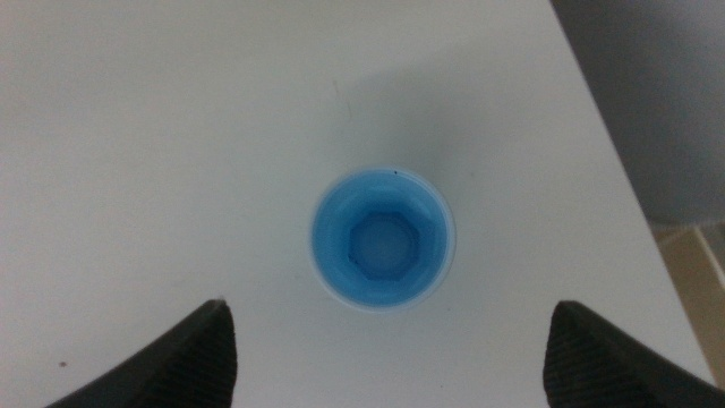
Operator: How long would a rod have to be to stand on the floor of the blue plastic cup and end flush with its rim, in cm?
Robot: 8.0 cm.
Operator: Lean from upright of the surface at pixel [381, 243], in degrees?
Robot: 86°.
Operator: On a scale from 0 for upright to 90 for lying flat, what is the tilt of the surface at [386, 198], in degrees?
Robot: 6°.
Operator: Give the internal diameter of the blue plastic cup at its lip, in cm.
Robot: 6.3 cm.
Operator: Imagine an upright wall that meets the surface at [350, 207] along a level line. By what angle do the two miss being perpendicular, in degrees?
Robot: 84°.
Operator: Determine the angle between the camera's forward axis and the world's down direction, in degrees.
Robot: 10°.
